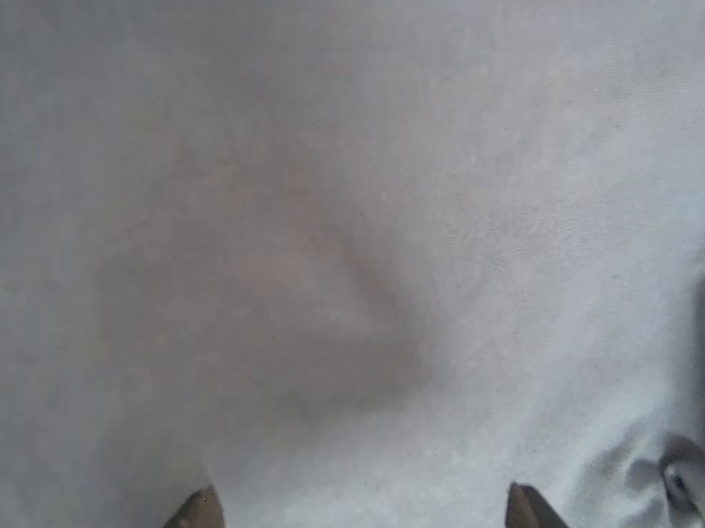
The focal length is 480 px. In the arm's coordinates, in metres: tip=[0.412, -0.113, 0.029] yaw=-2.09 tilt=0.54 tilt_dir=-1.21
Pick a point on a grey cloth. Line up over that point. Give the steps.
Grey cloth: pixel (203, 166)
Where the gripper would land: (336, 478)
Gap right in the image ≈ -0.028 m
Gap up in the image ≈ 0.066 m
Image right, in the arm's axes = (cos(yaw), sin(yaw)) = (cos(-2.09), sin(-2.09)) = (-0.496, -0.868)
Image up, in the arm's axes = (-sin(yaw), cos(yaw)) = (0.868, -0.496)
Move = gap right × image right + gap up × image up = -0.028 × (-0.496, -0.868) + 0.066 × (0.868, -0.496) = (0.071, -0.008) m
New position = tip + move = (0.412, -0.113) + (0.071, -0.008) = (0.483, -0.121) m
Length of the move = √(0.071² + (-0.008)²) = 0.071 m
Lined up before the move (within 0.02 m)? 0.071 ≥ 0.02, so no
